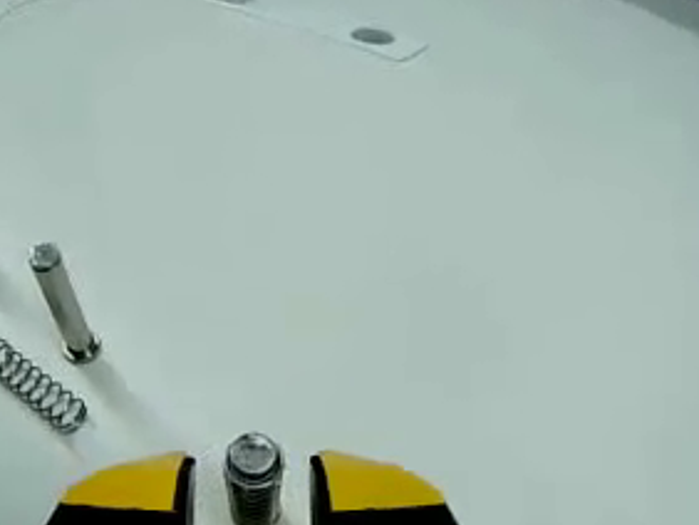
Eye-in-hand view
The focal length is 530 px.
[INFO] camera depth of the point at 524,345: 229 mm
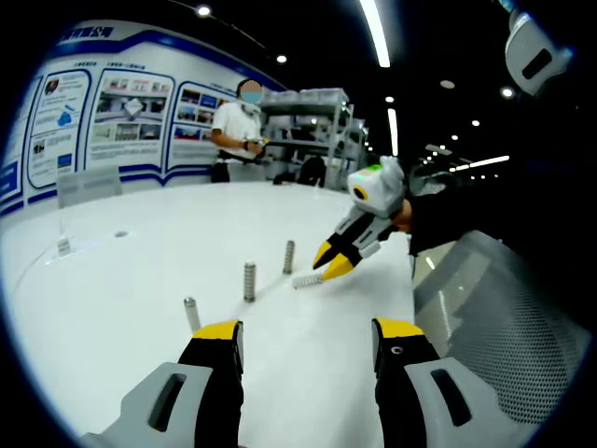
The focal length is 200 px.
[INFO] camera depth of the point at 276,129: 2521 mm
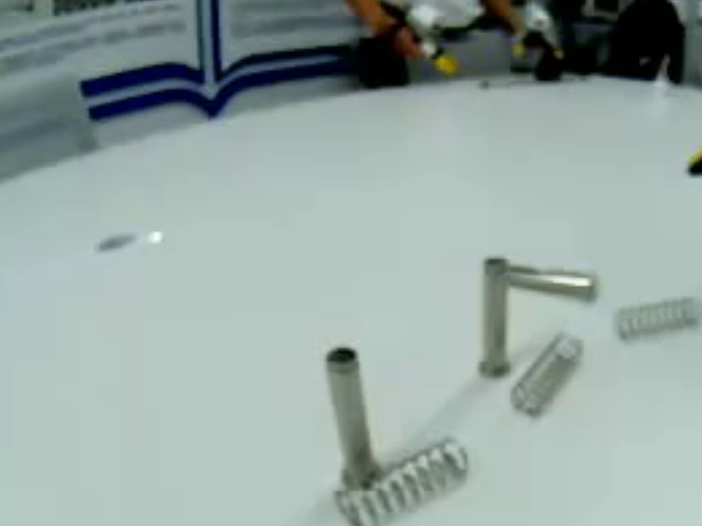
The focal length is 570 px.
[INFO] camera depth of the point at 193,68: 2246 mm
